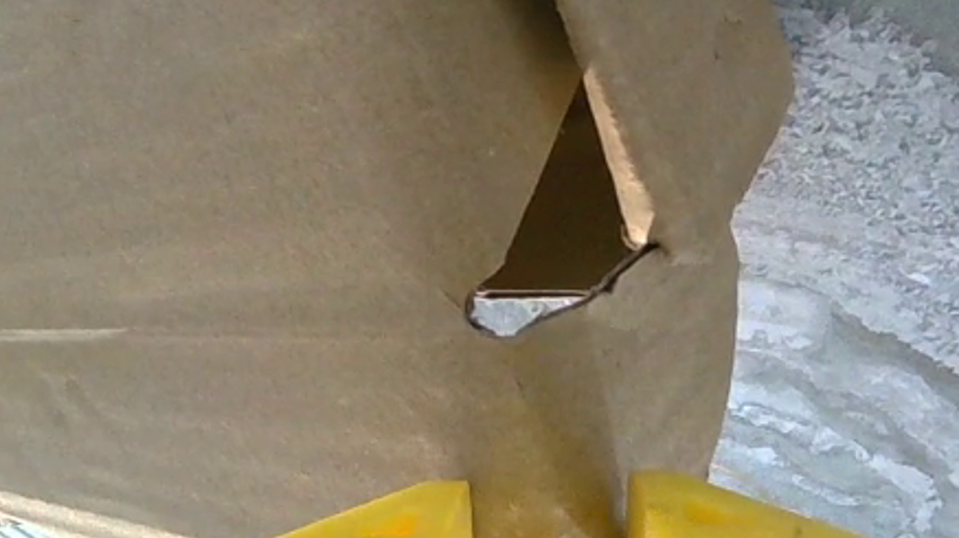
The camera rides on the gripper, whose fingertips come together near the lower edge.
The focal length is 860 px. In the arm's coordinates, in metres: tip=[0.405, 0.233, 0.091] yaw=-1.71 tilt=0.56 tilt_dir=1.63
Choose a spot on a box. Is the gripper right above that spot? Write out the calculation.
Box: at (306, 14)
Going straight down, the gripper lands at: (550, 516)
Offset right in the picture ≈ -0.031 m
Offset up in the picture ≈ 0.049 m
Picture right, in the arm's axes = (cos(yaw), sin(yaw)) = (cos(-1.71), sin(-1.71)) = (-0.139, -0.990)
Picture up, in the arm's axes = (-sin(yaw), cos(yaw)) = (0.990, -0.139)
Move = offset right · picture right + offset up · picture up = -0.031 · (-0.139, -0.990) + 0.049 · (0.990, -0.139) = (0.053, 0.024) m
Target = tip + move = (0.405, 0.233) + (0.053, 0.024) = (0.458, 0.257) m
Distance to move = √(0.053² + 0.024²) = 0.058 m
Lined up (within 0.02 m)? 0.058 ≥ 0.02, so no
